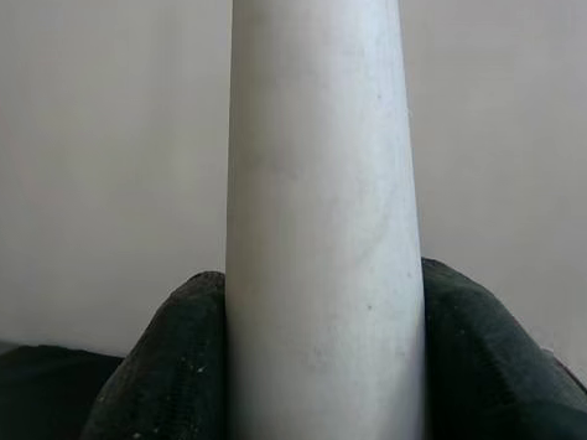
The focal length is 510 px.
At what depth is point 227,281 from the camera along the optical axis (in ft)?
0.258

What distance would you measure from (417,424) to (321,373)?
0.62 inches

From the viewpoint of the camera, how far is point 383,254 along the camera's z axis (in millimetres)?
71

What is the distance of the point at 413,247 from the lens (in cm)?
7.6

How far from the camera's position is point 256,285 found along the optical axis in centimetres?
7.3

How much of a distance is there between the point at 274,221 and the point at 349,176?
1.2 centimetres

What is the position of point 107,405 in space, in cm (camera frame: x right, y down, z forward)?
(-2.3, 2.3, 6.0)

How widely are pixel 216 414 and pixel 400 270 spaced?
0.032 m

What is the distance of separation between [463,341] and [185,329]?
38 mm

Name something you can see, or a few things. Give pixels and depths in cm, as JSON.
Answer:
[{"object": "leg", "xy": [326, 241], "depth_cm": 7.0}]

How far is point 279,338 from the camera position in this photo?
0.228ft

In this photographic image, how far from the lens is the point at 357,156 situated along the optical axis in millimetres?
73

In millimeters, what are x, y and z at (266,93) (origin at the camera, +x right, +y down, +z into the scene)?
(-4, -19, 77)

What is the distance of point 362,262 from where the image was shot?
70 mm

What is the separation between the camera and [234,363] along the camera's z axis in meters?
0.073
